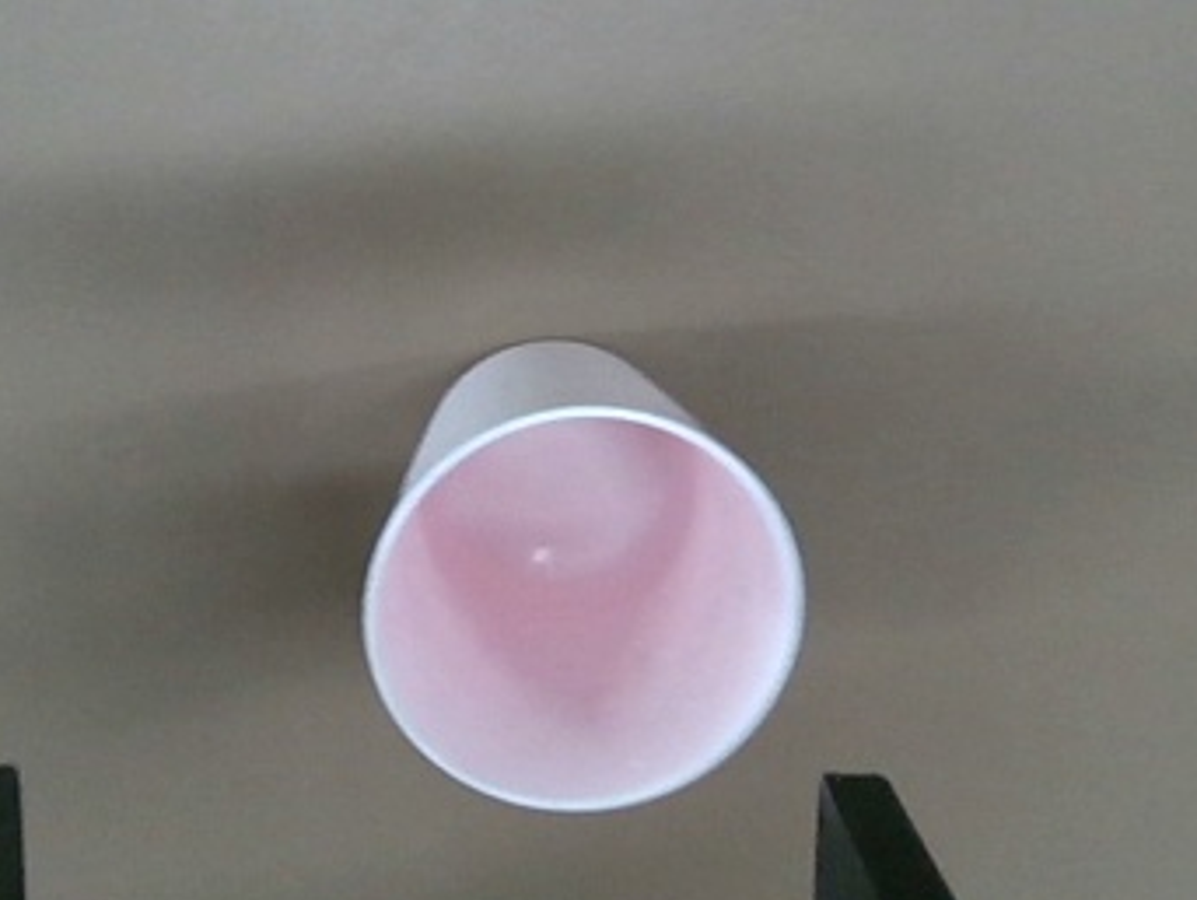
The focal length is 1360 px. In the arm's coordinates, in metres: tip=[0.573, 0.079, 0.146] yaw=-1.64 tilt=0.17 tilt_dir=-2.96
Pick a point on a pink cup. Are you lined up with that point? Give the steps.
Pink cup: at (582, 611)
Spot straight below the gripper: (436, 404)
Gap right in the image ≈ 0.031 m
Gap up in the image ≈ -0.043 m
Image right, in the arm's axes = (cos(yaw), sin(yaw)) = (cos(-1.64), sin(-1.64)) = (-0.069, -0.998)
Image up, in the arm's axes = (-sin(yaw), cos(yaw)) = (0.998, -0.069)
Move = gap right × image right + gap up × image up = 0.031 × (-0.069, -0.998) + (-0.043) × (0.998, -0.069) = (-0.045, -0.028) m
New position = tip + move = (0.573, 0.079) + (-0.045, -0.028) = (0.528, 0.051) m
Length of the move = √((-0.045)² + (-0.028)²) = 0.053 m
Lined up (within 0.02 m)? 0.053 ≥ 0.02, so no
